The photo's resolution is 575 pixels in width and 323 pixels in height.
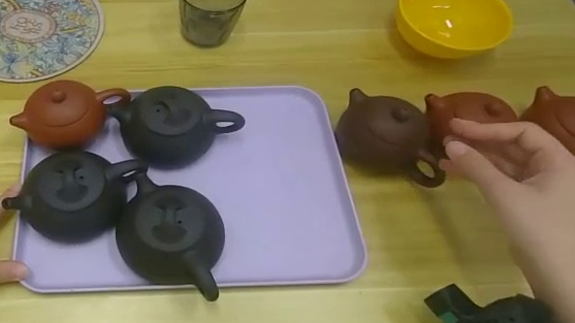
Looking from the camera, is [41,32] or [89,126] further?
[41,32]

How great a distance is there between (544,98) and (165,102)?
359 mm

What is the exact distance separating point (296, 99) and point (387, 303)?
22.0 cm

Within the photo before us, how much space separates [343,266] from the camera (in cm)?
46.3

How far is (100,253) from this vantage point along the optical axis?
1.376ft

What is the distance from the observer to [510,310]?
0.403 metres

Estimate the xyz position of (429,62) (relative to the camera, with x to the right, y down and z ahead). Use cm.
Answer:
(15.2, -12.3, 60.2)

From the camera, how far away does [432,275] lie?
0.488 m

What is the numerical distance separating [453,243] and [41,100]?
0.395 meters

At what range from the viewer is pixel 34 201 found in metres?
0.384

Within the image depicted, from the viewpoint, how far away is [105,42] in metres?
0.521

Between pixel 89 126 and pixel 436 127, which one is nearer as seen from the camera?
pixel 89 126

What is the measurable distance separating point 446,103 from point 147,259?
12.31 inches

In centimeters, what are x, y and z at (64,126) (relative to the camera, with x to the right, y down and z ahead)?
(-19.5, -3.2, 40.9)

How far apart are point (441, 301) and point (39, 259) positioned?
316 mm

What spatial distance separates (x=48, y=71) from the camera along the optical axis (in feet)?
1.590

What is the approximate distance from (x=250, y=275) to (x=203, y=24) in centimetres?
28.8

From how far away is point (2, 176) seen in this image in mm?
429

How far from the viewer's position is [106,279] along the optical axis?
1.356 feet

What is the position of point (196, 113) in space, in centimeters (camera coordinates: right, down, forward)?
(-8.0, -4.7, 44.2)
